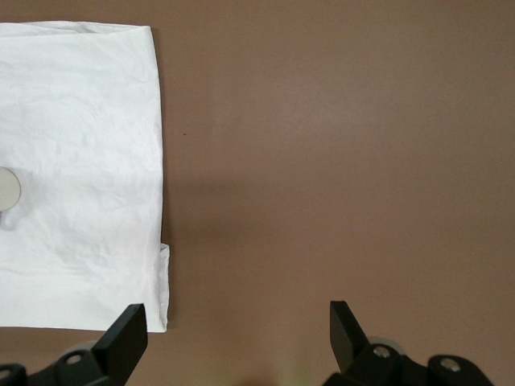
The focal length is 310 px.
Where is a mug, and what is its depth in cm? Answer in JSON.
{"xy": [6, 191], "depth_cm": 57.1}
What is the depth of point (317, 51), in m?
0.57
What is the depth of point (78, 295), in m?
0.64
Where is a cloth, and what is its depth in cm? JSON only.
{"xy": [80, 161], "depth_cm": 60.1}
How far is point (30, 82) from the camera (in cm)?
57.4
